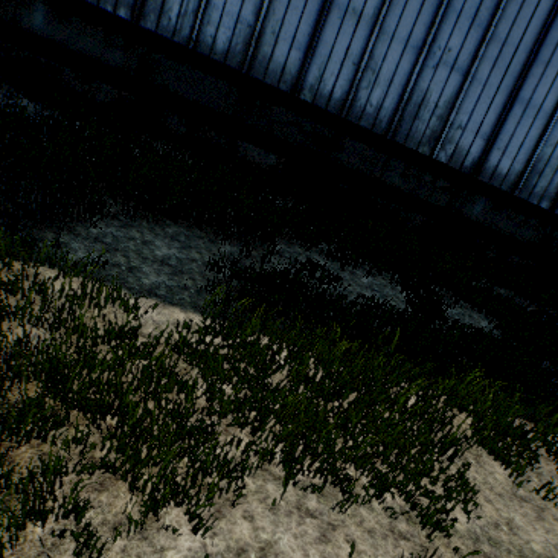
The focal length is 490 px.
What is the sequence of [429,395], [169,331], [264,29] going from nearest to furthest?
[169,331] → [429,395] → [264,29]

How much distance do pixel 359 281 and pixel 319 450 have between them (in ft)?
18.0

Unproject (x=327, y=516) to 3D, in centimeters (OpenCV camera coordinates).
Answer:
(45, 226, 435)

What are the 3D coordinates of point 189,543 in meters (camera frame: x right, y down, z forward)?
(-0.70, 2.09, 3.58)

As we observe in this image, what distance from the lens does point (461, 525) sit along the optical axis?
492cm

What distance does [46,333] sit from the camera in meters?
5.12

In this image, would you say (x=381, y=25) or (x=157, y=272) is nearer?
(x=157, y=272)

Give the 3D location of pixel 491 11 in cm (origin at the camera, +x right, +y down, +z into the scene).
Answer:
(566, -696, 1412)

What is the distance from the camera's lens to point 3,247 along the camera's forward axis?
5673 mm

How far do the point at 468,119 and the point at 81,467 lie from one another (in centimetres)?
1435

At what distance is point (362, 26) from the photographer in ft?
45.4

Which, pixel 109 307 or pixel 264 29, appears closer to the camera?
pixel 109 307

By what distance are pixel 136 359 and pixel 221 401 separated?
0.96 m

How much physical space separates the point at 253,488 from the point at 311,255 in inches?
260

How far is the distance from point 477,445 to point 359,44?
1128cm

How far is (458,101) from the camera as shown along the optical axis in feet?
47.3

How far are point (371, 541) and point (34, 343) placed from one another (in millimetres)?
3853

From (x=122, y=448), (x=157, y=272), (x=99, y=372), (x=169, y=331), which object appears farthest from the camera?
(x=157, y=272)

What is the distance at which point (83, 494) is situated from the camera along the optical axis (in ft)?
11.9

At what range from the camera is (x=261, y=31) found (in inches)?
534

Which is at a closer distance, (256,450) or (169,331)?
(256,450)

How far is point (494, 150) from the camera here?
15.0 m

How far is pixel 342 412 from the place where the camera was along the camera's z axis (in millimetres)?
5599
